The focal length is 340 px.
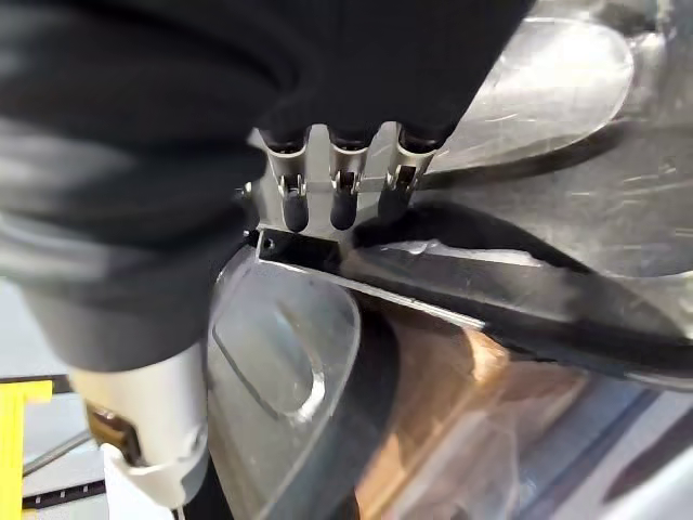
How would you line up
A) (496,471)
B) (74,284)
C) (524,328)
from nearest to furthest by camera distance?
(74,284) → (524,328) → (496,471)

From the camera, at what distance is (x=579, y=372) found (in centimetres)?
13.8

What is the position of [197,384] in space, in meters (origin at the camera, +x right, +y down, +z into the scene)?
(-0.032, 0.026, 0.082)

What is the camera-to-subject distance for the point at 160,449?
8.2cm

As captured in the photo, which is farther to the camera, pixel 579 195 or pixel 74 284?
pixel 579 195

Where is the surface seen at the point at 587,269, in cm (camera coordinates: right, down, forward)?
(8.8, -0.2, 11.8)

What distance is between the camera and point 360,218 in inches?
7.02

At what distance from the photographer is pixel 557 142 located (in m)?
0.134

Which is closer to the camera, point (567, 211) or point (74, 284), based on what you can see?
point (74, 284)

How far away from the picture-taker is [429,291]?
0.136 m

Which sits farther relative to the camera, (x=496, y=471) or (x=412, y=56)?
(x=496, y=471)

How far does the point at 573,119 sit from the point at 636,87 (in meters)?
0.020

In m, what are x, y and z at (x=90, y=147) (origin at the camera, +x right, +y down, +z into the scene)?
(-0.033, -0.018, 0.047)

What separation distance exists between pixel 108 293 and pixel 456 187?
143 mm

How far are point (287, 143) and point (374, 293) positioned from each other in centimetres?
6.6

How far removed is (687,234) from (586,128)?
5.1 cm

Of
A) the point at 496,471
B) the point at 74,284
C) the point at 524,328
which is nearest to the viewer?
the point at 74,284

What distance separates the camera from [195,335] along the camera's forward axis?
7.5 cm

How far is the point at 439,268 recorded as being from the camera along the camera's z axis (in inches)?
5.55

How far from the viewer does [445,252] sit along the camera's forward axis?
14.4cm

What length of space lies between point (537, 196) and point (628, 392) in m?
0.082

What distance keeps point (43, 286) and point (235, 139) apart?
0.040 m

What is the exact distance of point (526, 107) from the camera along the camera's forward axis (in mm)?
141
